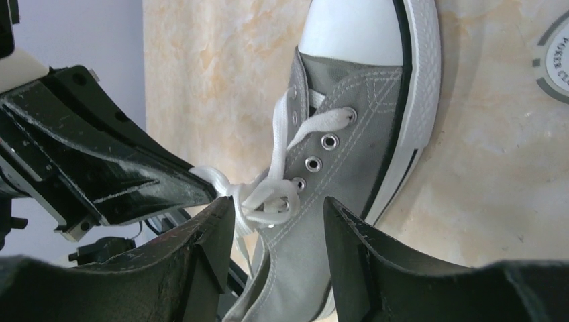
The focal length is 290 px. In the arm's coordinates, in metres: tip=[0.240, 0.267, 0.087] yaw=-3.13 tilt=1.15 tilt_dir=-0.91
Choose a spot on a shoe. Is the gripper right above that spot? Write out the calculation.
Shoe: at (356, 106)
Going straight down, the gripper lands at: (318, 197)
Gap right in the picture ≈ 0.026 m
Gap up in the picture ≈ 0.049 m
Picture right, in the arm's axes = (cos(yaw), sin(yaw)) = (cos(-3.13), sin(-3.13)) = (-1.000, -0.012)
Picture up, in the arm's axes = (-sin(yaw), cos(yaw)) = (0.012, -1.000)
Move = gap right × picture right + gap up × picture up = 0.026 × (-1.000, -0.012) + 0.049 × (0.012, -1.000) = (-0.025, -0.049) m
Goal = tip + move = (0.240, 0.267) + (-0.025, -0.049) = (0.215, 0.218) m
Length of the move = √((-0.025)² + (-0.049)²) = 0.055 m
Lined up (within 0.02 m)? 0.055 ≥ 0.02, so no
